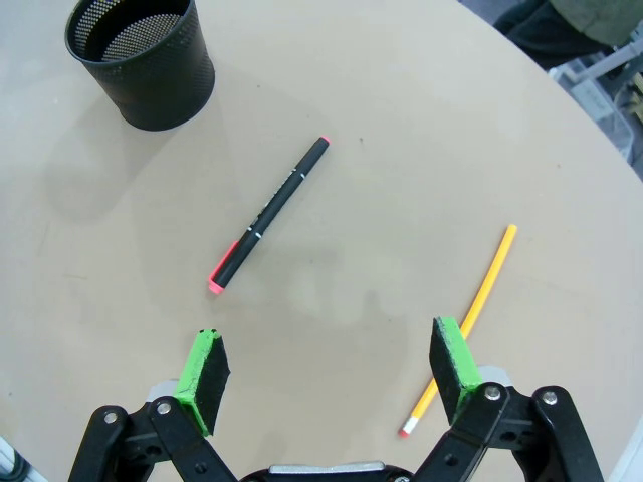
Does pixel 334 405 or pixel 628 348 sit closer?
pixel 334 405

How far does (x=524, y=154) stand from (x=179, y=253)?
0.960 feet

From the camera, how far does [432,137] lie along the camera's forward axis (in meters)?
0.27

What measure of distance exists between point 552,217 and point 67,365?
0.41 m

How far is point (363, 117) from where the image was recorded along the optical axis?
263mm

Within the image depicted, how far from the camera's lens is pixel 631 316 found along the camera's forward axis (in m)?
0.29

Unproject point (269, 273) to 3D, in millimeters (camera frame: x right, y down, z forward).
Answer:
(-35, 16, 245)

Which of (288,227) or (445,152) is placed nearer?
(288,227)

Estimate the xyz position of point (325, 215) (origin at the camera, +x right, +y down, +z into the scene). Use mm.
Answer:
(2, -24, 253)

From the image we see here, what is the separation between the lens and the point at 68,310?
0.22 metres

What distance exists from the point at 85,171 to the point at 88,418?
187mm

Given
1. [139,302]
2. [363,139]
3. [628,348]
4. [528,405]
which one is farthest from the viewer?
[628,348]

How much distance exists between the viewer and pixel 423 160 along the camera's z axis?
267 millimetres

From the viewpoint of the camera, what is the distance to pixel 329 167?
0.26 m

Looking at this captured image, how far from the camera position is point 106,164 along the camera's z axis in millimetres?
234

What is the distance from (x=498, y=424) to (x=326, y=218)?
19.2 cm

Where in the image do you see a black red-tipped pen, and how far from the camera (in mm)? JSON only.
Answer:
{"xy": [268, 213], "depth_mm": 241}

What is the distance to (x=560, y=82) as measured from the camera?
1.23m
